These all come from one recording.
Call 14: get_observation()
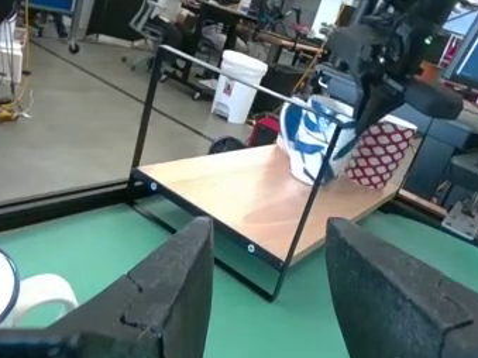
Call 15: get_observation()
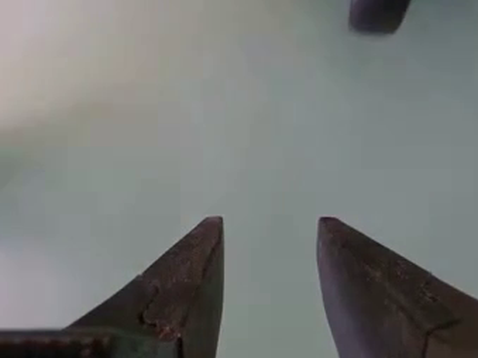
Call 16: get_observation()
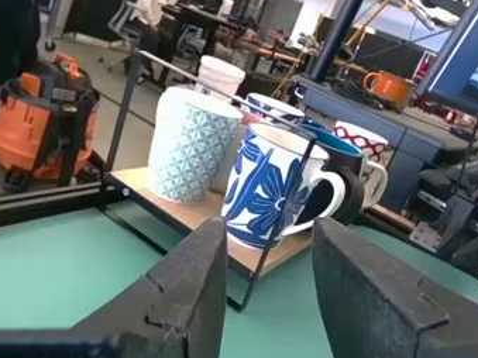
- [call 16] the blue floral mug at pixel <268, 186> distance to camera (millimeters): 407
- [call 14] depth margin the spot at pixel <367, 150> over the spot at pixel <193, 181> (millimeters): 180
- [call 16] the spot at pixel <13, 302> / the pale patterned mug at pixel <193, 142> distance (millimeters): 204
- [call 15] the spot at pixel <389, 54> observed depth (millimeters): 220
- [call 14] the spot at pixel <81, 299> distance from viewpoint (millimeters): 348
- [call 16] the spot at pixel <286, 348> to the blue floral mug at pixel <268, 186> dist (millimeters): 139
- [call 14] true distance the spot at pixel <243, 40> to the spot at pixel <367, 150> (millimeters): 3679
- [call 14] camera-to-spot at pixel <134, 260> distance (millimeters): 414
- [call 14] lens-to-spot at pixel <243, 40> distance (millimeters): 4135
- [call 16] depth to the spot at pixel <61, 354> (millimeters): 36
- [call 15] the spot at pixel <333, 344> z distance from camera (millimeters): 226
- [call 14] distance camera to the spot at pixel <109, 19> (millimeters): 4070
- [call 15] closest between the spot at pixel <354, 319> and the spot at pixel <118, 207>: spot at pixel <354, 319>
